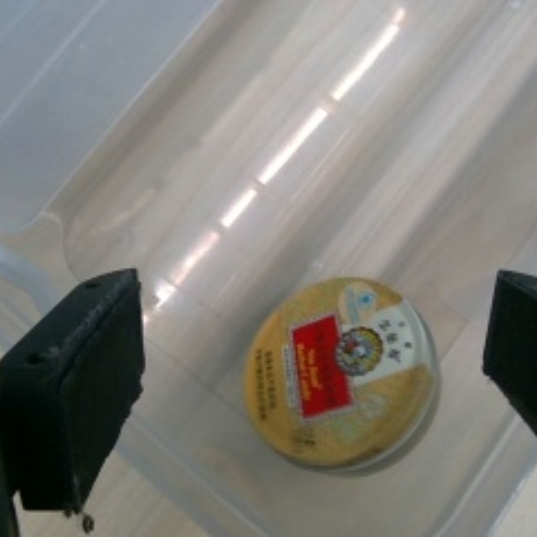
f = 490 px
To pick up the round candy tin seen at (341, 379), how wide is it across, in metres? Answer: 0.069 metres
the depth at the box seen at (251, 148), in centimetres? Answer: 23.3 centimetres
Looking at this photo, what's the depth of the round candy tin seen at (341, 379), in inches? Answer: 6.7 inches
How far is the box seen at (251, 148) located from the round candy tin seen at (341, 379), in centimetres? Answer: 12.0 centimetres
